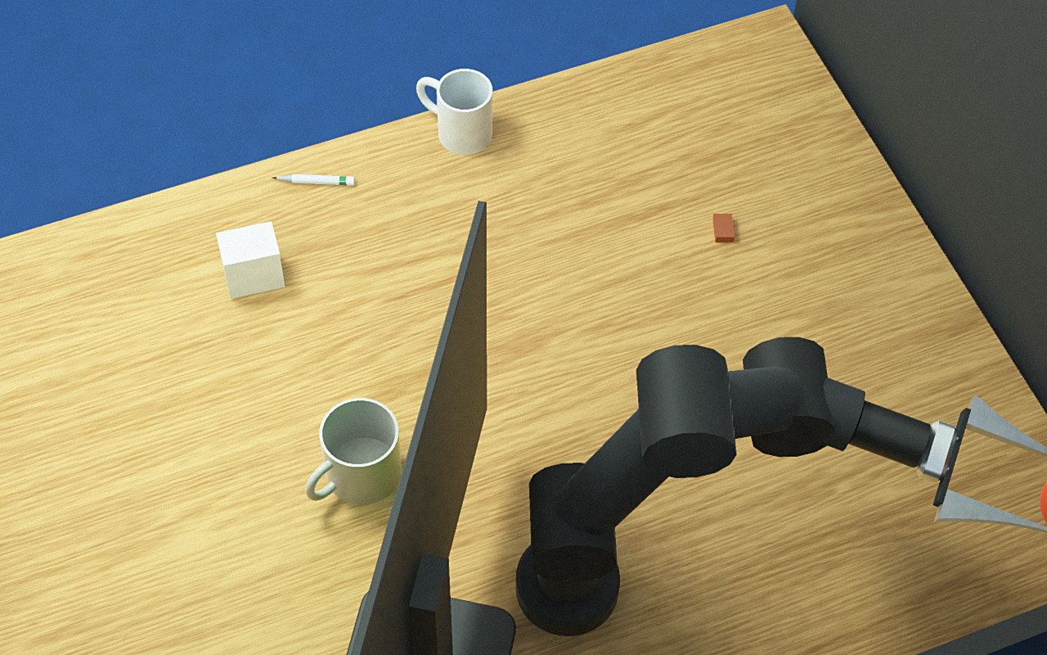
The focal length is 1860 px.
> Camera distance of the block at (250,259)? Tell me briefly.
Estimated at 2.17m.
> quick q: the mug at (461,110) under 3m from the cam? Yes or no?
Yes
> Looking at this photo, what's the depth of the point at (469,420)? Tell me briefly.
Maybe 1.91m.
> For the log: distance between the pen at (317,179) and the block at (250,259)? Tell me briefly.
About 0.19m.
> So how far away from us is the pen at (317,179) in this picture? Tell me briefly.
2.31m or so.
